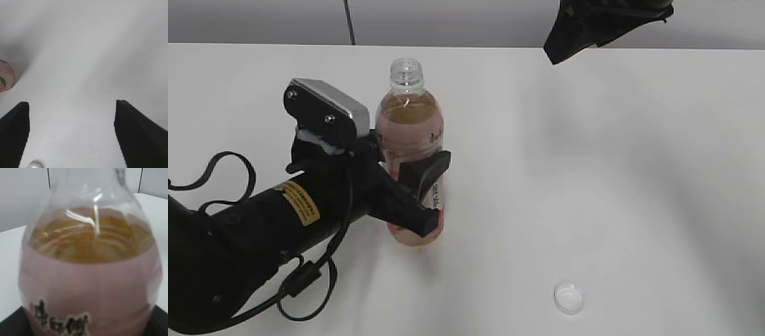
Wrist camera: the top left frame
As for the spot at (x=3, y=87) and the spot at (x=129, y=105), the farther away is the spot at (x=3, y=87).
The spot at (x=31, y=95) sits 12.5 inches from the camera.
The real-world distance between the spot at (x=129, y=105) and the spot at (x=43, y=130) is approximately 9.2 inches.
